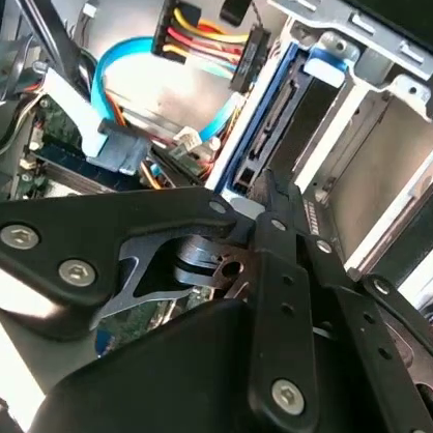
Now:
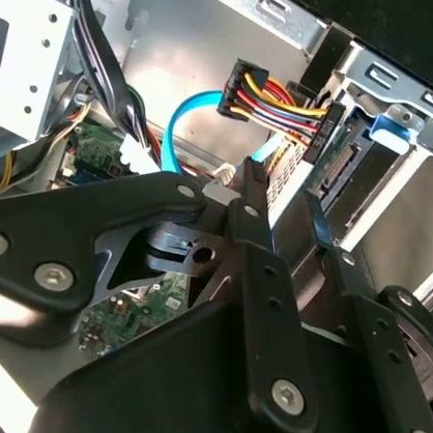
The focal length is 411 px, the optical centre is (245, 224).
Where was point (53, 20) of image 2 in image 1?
out of view
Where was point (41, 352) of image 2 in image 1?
on the gripper
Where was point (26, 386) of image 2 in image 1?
on the gripper
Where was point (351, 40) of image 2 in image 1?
out of view
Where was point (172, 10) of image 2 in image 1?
out of view
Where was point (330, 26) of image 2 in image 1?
out of view
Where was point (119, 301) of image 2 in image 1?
hidden
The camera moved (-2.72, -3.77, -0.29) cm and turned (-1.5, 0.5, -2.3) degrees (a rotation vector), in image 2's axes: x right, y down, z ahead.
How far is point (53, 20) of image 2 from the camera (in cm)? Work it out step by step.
Same point in image 1: out of view, so can't triangulate
Estimated depth ≈ 15.7 cm
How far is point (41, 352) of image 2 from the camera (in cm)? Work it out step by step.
Same point in image 1: it moves with the camera, so can't triangulate
Estimated depth ≈ 6.7 cm
